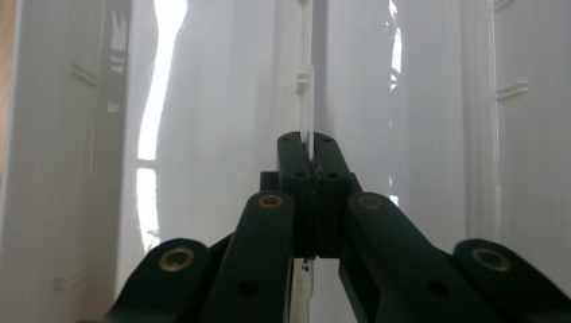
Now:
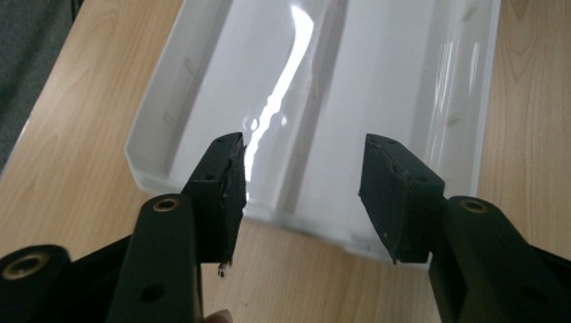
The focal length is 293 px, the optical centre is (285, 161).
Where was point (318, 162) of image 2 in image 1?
hidden
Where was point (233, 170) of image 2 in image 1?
on the gripper
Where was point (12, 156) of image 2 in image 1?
out of view
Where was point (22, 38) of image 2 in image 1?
out of view
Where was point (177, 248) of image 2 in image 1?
on the gripper
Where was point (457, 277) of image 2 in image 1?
on the gripper
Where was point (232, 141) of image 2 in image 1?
on the gripper
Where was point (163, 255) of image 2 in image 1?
on the gripper
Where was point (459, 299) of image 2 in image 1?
on the gripper
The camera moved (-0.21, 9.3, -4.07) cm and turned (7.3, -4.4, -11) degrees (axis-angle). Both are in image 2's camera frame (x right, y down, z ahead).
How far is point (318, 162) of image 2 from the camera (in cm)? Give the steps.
In image 1: hidden, so can't triangulate
Depth by eye ≈ 27.7 cm
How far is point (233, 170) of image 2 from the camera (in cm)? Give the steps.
In image 1: it moves with the camera, so can't triangulate
Depth by eye ≈ 9.2 cm
